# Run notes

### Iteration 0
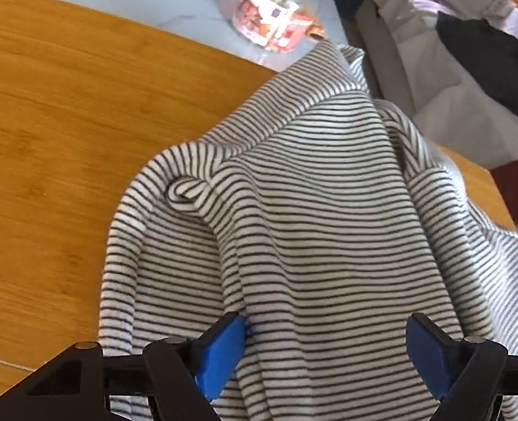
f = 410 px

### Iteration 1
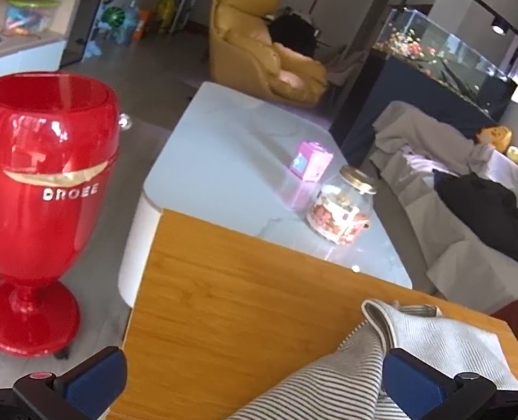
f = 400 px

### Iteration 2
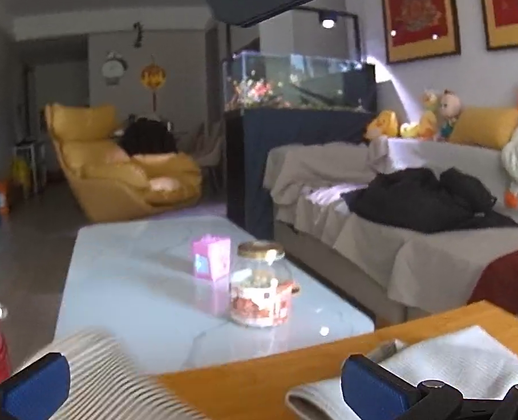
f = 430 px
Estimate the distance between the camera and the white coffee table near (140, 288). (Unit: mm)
941 millimeters
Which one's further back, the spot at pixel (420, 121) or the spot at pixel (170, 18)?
The spot at pixel (170, 18)
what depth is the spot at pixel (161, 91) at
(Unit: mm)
5682 millimeters
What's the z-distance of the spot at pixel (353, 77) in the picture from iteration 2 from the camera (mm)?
2807 millimeters
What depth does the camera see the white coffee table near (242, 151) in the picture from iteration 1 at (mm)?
1051 millimeters
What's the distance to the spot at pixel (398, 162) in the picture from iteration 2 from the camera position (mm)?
2333 millimeters
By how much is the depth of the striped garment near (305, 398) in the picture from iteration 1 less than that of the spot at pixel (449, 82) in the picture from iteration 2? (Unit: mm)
1914 millimeters
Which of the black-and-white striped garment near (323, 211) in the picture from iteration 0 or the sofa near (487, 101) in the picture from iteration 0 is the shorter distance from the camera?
The black-and-white striped garment
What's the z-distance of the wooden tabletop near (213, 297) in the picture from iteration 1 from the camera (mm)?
356 millimeters
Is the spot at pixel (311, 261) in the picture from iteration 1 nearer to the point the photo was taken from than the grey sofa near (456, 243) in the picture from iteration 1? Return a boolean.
True
